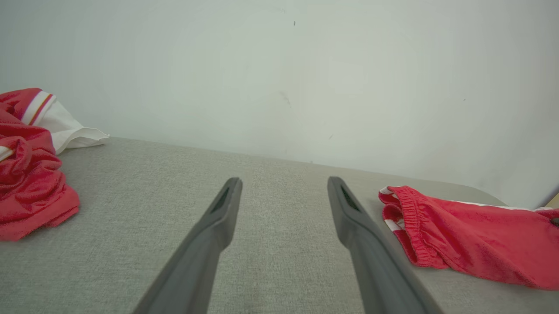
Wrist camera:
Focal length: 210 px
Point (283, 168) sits 0.353 m from the camera.
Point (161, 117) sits 0.520 m from the camera.
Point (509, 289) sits 0.231 m from the camera.
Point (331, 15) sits 0.461 m from the camera.
